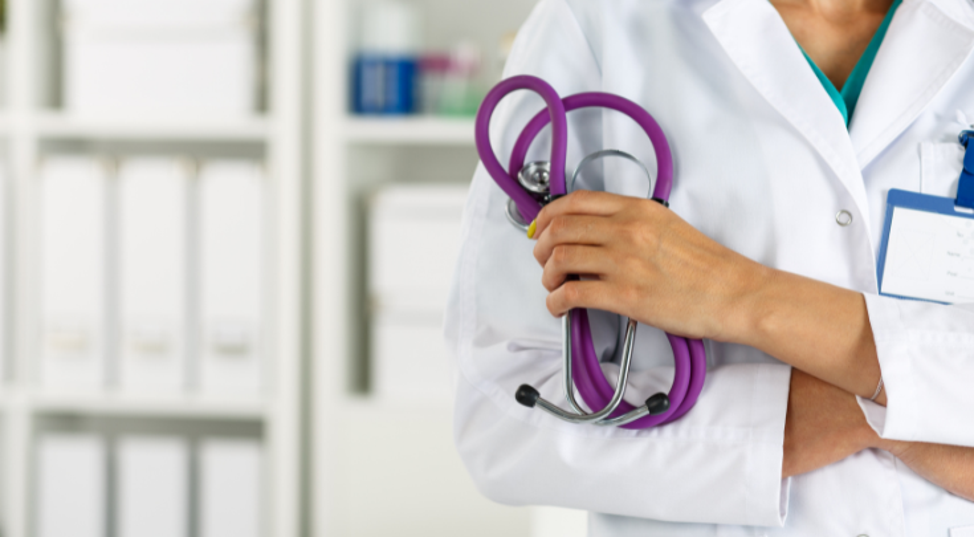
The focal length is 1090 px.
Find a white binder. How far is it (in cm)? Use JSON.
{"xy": [153, 275], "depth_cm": 149.6}
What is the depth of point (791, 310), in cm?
68.6
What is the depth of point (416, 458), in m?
1.566
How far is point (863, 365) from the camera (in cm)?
68.7
